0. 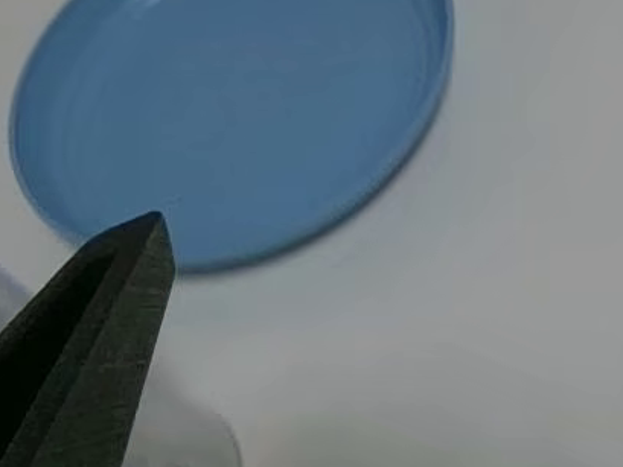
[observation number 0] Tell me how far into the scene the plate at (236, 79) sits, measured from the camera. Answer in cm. 46.1 centimetres
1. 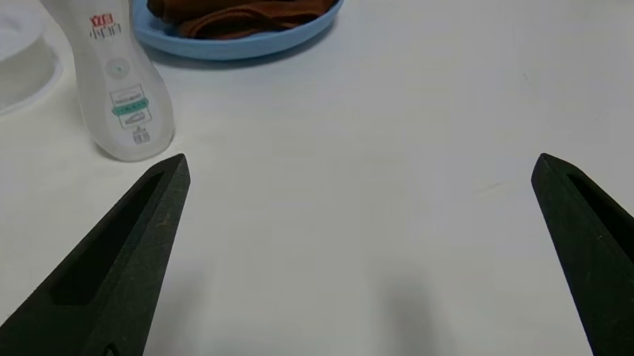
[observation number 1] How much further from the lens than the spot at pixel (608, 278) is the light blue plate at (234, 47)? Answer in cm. 25.5 centimetres
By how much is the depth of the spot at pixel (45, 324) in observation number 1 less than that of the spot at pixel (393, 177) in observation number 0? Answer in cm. 33.8 centimetres
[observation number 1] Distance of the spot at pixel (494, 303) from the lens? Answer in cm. 20.7 centimetres
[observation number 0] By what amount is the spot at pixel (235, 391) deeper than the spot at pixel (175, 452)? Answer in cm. 5.3 centimetres
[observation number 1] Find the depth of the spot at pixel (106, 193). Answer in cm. 25.8 centimetres
